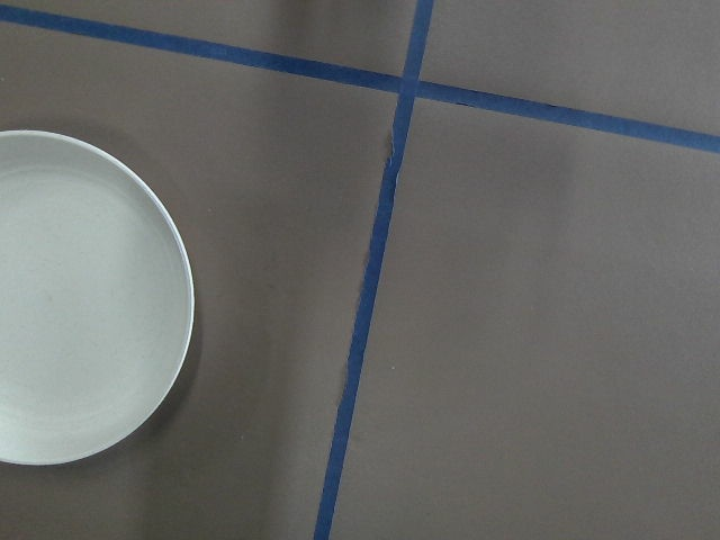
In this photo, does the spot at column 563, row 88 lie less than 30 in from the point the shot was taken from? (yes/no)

yes

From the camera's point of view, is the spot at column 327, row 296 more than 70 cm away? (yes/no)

no

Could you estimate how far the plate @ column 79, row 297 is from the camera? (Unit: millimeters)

331

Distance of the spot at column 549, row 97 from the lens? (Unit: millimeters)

315

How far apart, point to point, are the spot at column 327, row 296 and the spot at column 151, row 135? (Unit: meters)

0.150

